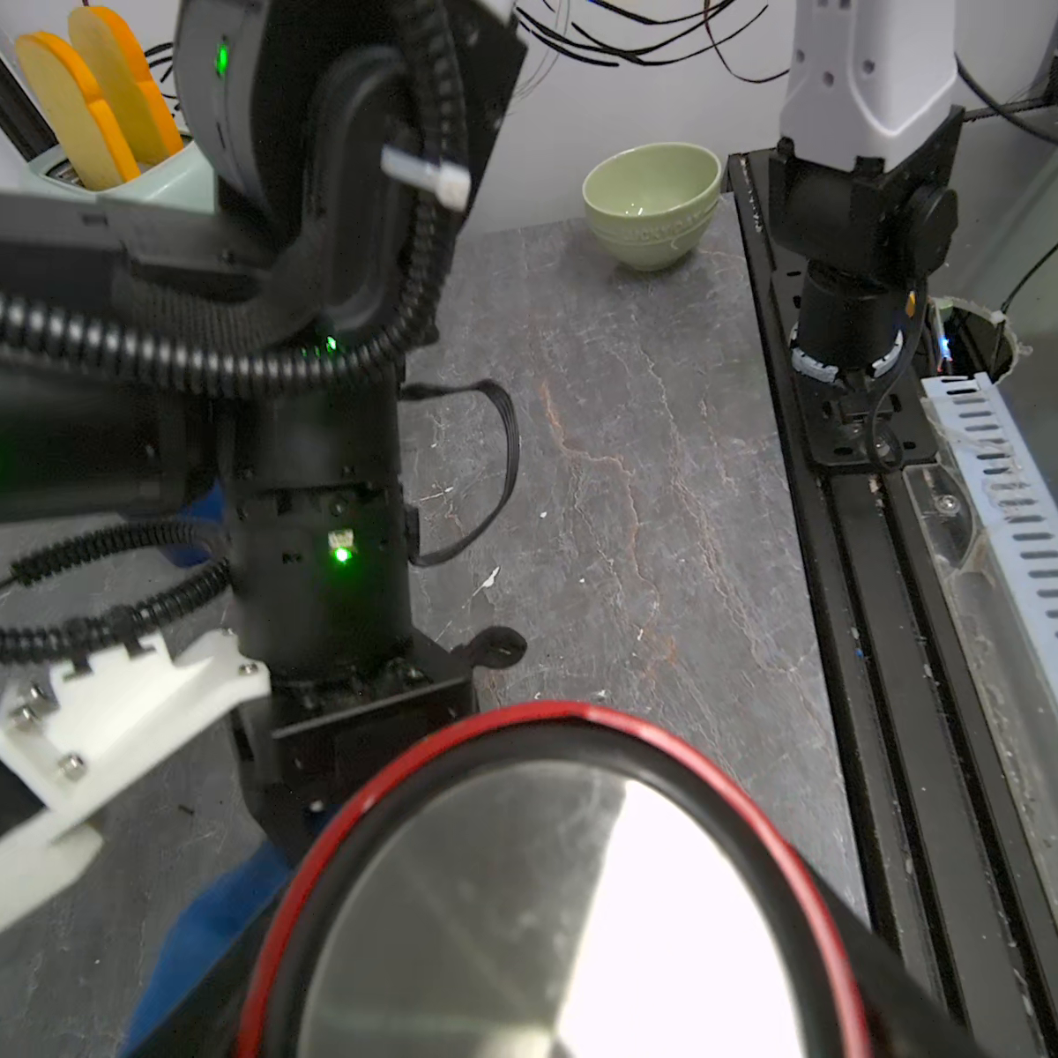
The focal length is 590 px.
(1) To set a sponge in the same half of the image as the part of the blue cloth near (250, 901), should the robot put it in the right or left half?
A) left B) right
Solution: A
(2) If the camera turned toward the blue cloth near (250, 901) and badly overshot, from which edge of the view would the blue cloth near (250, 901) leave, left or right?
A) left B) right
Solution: B
